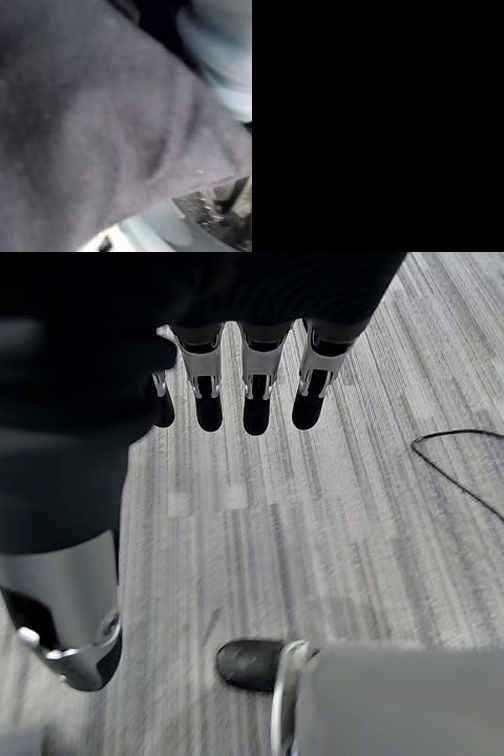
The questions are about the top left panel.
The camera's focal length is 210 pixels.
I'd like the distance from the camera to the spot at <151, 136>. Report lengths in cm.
~6 cm
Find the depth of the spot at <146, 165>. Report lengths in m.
~0.06 m
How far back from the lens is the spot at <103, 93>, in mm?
~57 mm
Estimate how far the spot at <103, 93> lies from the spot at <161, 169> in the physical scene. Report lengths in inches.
~1 in
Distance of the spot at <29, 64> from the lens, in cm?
~5 cm
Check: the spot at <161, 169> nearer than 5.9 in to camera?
Yes
